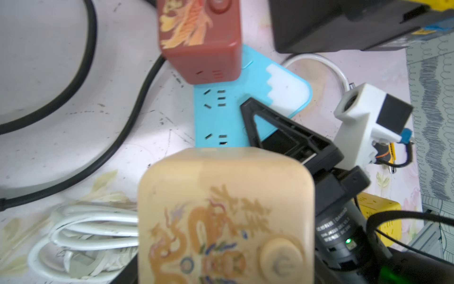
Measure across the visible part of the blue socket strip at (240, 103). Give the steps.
Real size ≈ 11.1 cm
Endpoints: (195, 142), (284, 67)
Size in the image = √((284 - 195)² + (142 - 67)²) = 116 px
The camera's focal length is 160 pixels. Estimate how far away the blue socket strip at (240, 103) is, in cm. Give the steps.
Distance = focal length · real size / size in the image = 160 · 11.1 / 116 = 15.3 cm
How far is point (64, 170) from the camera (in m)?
0.150
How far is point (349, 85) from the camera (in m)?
0.280
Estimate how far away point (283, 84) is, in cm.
15.3
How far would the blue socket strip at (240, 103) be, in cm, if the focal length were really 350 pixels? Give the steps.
Distance = focal length · real size / size in the image = 350 · 11.1 / 116 = 33.5 cm
